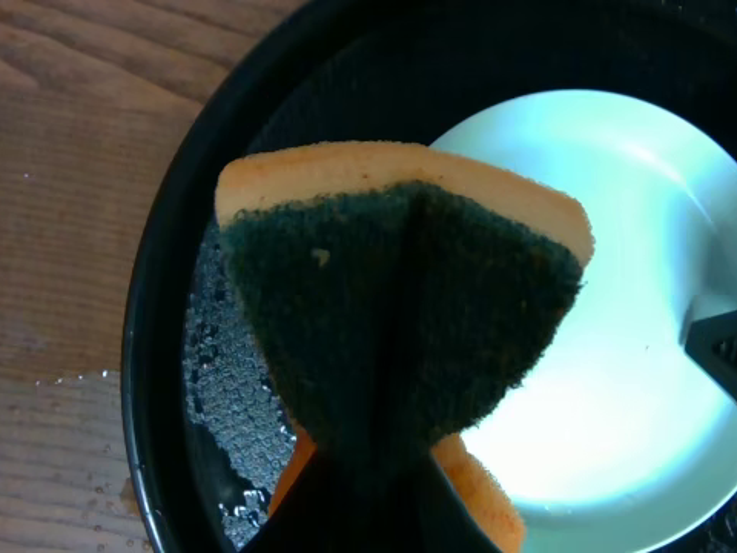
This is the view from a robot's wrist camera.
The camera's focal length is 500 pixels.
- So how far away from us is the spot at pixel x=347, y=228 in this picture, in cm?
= 6.7
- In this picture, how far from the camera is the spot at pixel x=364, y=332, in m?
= 0.070
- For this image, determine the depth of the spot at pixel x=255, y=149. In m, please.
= 0.199
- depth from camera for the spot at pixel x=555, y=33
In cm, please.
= 21.6
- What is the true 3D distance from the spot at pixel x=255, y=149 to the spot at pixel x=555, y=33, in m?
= 0.139
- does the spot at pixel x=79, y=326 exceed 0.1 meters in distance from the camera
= Yes
